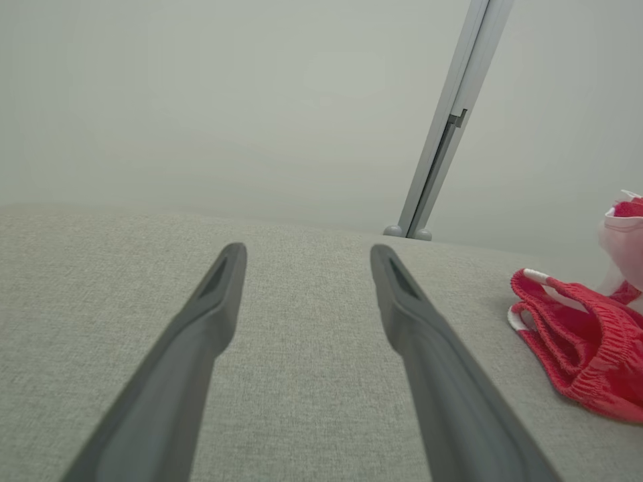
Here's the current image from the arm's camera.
Question: Point (x=465, y=124) or point (x=23, y=247): which one is nearer the camera? Tell me briefly.
Answer: Point (x=23, y=247), by the look of it.

Question: what is distance of point (x=256, y=157) to the camera
[meters] Tell me briefly.
Answer: The depth is 0.655 m.

Question: Is point (x=29, y=287) nearer to the point the photo was taken from than point (x=299, y=67)? Reply YES or NO.
Answer: YES

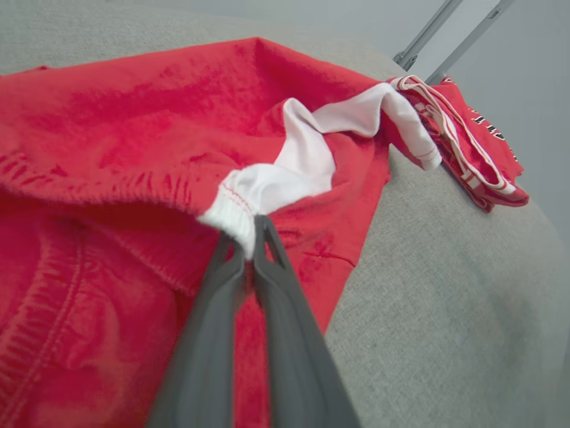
Question: Point (x=496, y=46) or point (x=229, y=143): which one is nearer the camera? Tell me briefly.
Answer: Point (x=229, y=143), by the look of it.

Question: what is distance of point (x=314, y=141) to the camera
[meters] Tell me briefly.
Answer: The depth is 0.180 m.

Question: Is point (x=490, y=339) nearer to the point the photo was taken from than point (x=160, y=104)? Reply YES or NO.
Answer: NO

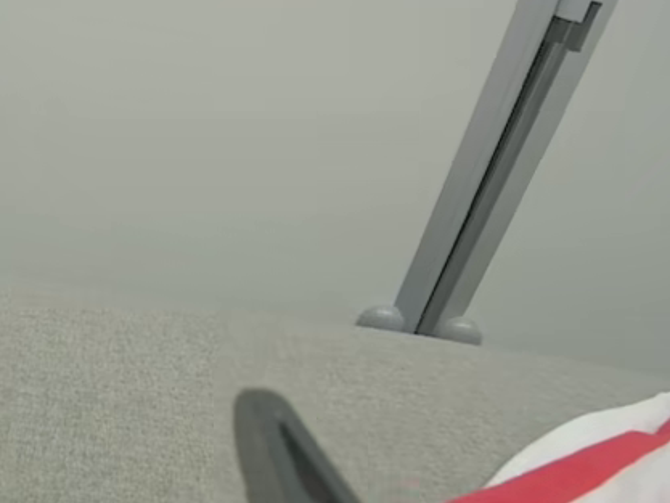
Question: Point (x=486, y=389) or point (x=174, y=85): which one is nearer the camera? Tell me briefly.
Answer: Point (x=486, y=389), by the look of it.

Question: what is distance of point (x=233, y=77) to the camera
[meters] Tell me briefly.
Answer: The depth is 0.622 m.

Question: Is point (x=577, y=413) nearer to the point the photo was taken from than point (x=314, y=216)? Reply YES or NO.
Answer: YES

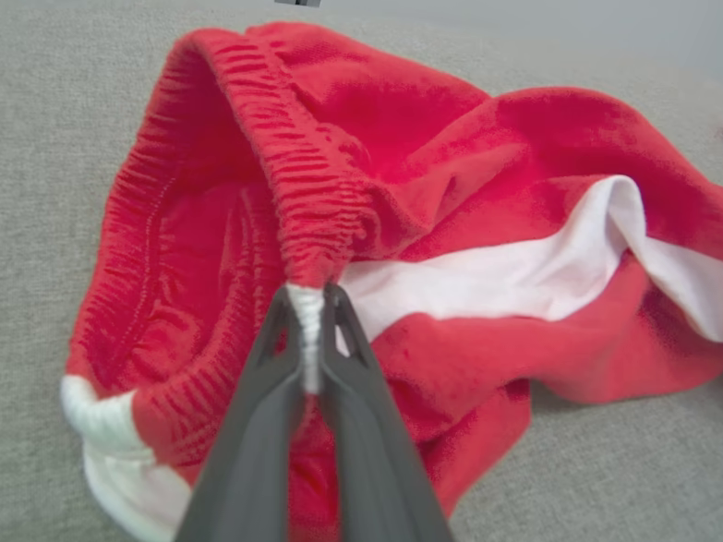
Question: Point (x=42, y=78) or point (x=6, y=374): which one is nearer the camera? Tell me briefly.
Answer: Point (x=6, y=374), by the look of it.

Question: what is distance of point (x=606, y=307) to the camera
[meters] Tell me briefly.
Answer: The depth is 0.147 m.

Question: Is point (x=82, y=258) nearer to the point the photo was taken from than point (x=513, y=163)? Reply YES or NO.
Answer: YES

